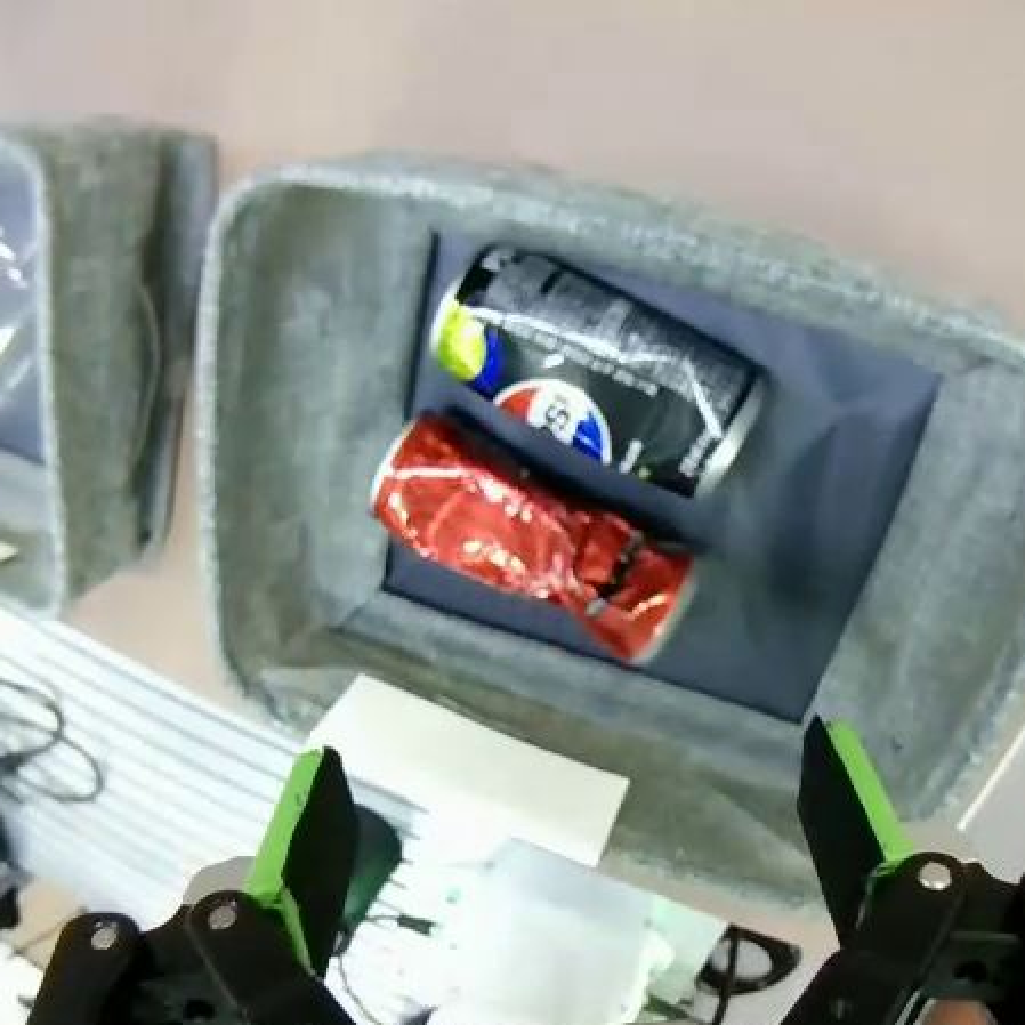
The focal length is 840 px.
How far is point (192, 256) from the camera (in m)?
0.34
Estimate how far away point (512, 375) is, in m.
0.30
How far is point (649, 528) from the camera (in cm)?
34.1
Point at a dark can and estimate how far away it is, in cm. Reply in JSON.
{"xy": [608, 377], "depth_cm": 29.2}
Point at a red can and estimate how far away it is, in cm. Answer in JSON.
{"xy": [528, 537], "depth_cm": 31.7}
